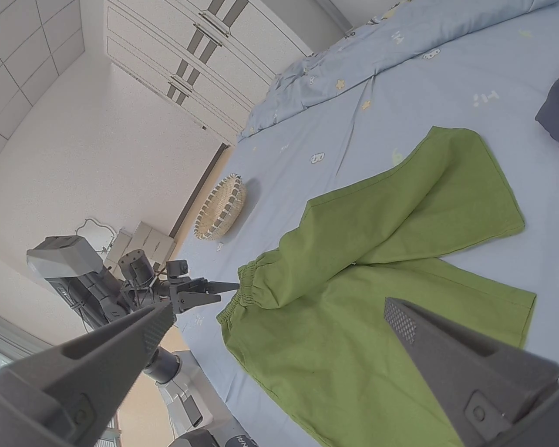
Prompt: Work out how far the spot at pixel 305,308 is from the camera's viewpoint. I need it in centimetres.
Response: 38.5 cm

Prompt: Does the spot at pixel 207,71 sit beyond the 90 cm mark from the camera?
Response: Yep

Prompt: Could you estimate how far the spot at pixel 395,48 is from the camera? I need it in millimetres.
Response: 469 mm

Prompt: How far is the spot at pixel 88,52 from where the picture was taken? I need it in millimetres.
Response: 2194 mm

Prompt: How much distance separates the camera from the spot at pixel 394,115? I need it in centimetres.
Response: 43.5 cm

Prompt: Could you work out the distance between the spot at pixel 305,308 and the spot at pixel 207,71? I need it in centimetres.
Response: 179.9 cm

